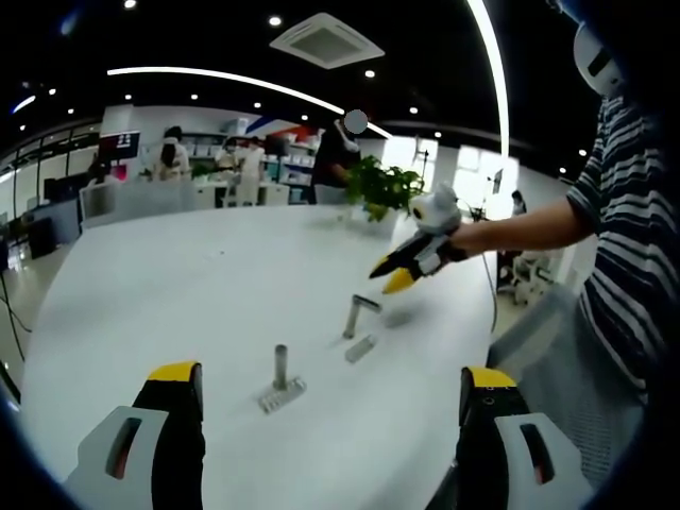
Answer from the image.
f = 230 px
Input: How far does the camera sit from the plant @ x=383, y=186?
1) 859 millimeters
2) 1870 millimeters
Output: 1
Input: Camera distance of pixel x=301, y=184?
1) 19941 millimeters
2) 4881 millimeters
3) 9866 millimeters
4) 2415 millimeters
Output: 2
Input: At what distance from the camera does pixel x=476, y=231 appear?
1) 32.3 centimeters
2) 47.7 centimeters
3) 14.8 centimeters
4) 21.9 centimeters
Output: 1
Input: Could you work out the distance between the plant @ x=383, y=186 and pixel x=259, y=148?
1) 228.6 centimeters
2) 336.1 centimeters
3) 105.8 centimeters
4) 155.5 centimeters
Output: 2
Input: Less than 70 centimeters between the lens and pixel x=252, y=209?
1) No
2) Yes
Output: 1
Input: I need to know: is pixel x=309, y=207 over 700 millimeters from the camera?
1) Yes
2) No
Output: 1
